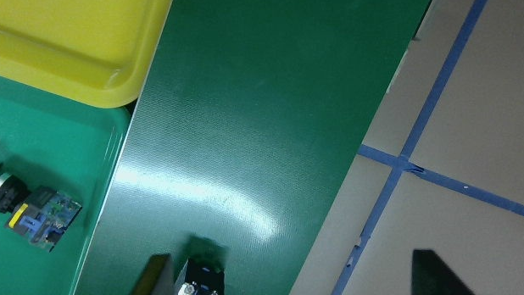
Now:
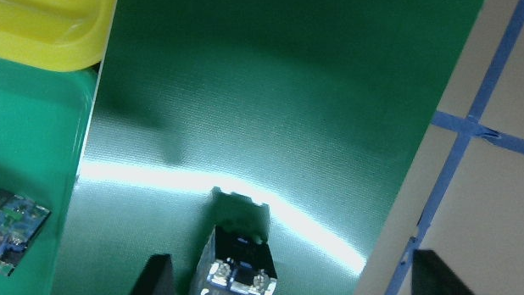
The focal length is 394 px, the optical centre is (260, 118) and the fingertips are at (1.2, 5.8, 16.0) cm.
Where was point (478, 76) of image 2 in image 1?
[410, 123]
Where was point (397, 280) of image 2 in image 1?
[343, 279]
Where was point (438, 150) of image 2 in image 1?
[377, 179]
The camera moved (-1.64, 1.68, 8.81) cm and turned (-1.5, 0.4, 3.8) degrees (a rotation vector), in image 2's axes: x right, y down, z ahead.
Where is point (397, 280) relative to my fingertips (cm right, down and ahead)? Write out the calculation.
Same point in image 1: (343, 279)
Lens distortion: small
Without the rotation = (343, 279) rotated by (1.5, -0.4, -3.8) degrees = (349, 261)
Disparity in x = 349 - 397 = -48 px
Pixels from centre = 349 - 260 = 89 px
Depth = (focal length * move right - pixels from centre * move ahead) / disparity = (394 * (-1.64) - 89 * 8.81) / (-48) = (-646.16 - 784.09) / (-48) = -1430.25 / (-48) = 29.8 cm
Right of the camera = (x - centre x) * depth / focal length = (397 - 260) * 29.8 / 394 = 10.4 cm
Down from the camera = (y - centre y) * depth / focal length = (280 - 118) * 29.8 / 394 = 12.3 cm
Offset = (right, down, depth) - fingertips = (10.4, 12.3, 29.8) - (1.2, 5.8, 16.0) = (9.2, 6.5, 13.8) cm
Would closing now pinch that exact spot? no
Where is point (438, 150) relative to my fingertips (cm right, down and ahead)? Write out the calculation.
Same point in image 1: (377, 179)
Lens distortion: small
Without the rotation = (377, 179) rotated by (1.5, -0.4, -3.8) degrees = (377, 161)
Disparity in x = 377 - 438 = -61 px
Pixels from centre = 377 - 260 = 117 px
Depth = (focal length * move right - pixels from centre * move ahead) / disparity = (394 * (-1.64) - 117 * 8.81) / (-61) = (-646.16 - 1030.77) / (-61) = -1676.93 / (-61) = 27.5 cm
Right of the camera = (x - centre x) * depth / focal length = (438 - 260) * 27.5 / 394 = 12.4 cm
Down from the camera = (y - centre y) * depth / focal length = (150 - 118) * 27.5 / 394 = 2.2 cm
Offset = (right, down, depth) - fingertips = (12.4, 2.2, 27.5) - (1.2, 5.8, 16.0) = (11.2, -3.6, 11.5) cm
Would closing now pinch that exact spot? no
